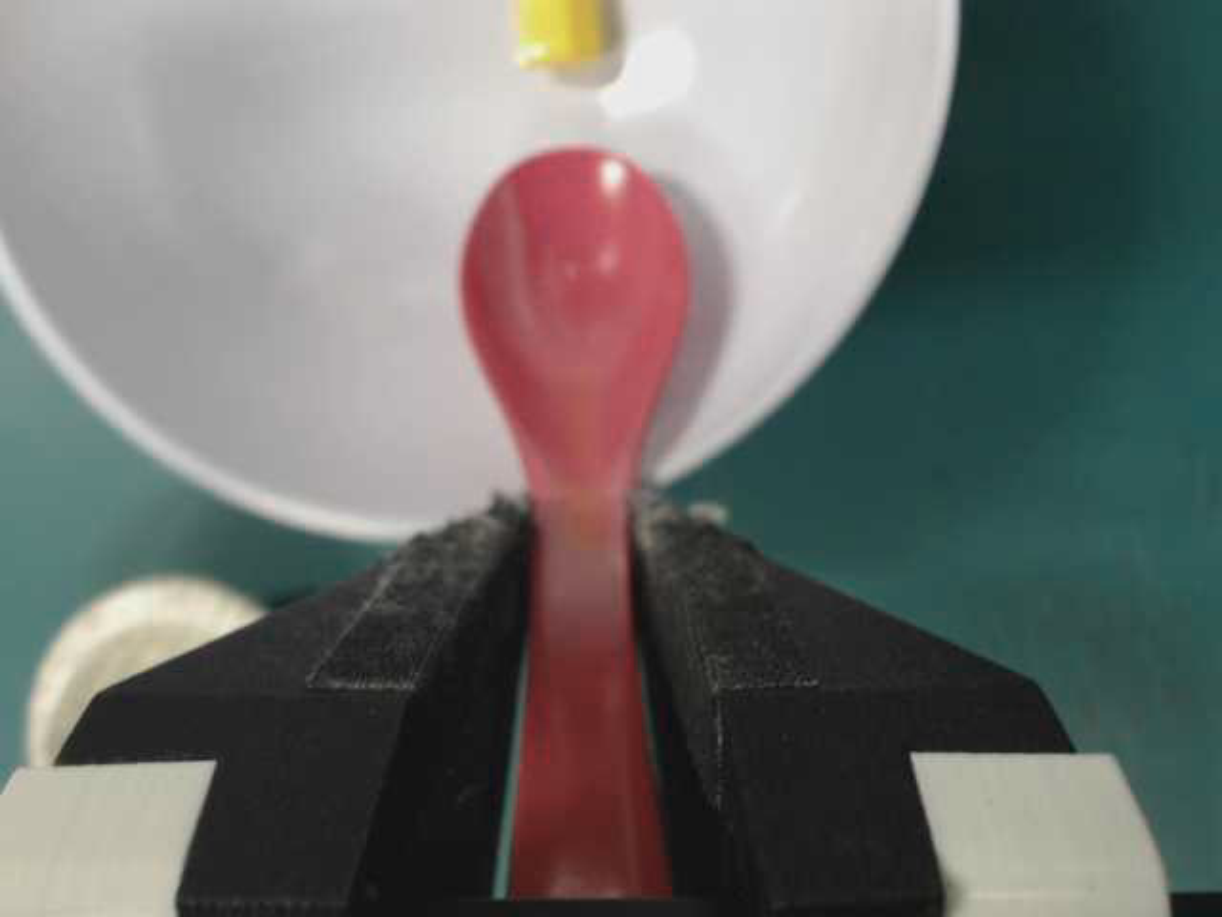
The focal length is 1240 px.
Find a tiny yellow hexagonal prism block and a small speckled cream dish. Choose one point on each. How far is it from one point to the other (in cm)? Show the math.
Tiny yellow hexagonal prism block: pixel (560, 29), depth ≈ 23.8 cm
Small speckled cream dish: pixel (132, 640), depth ≈ 25.2 cm
Offset in the image plane ≈ 14.8 cm
Depth offset = 25.2 - 23.8 = 1.4 cm
Straight-line distance = sqrt(offset in the image plane^2 + depth offset^2) = sqrt(14.8^2 + 1.4^2) = 14.9 cm
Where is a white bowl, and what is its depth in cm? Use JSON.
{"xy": [247, 287], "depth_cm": 23.5}
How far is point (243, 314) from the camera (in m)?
0.232
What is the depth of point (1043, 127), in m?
0.238
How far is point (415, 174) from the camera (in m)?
0.249
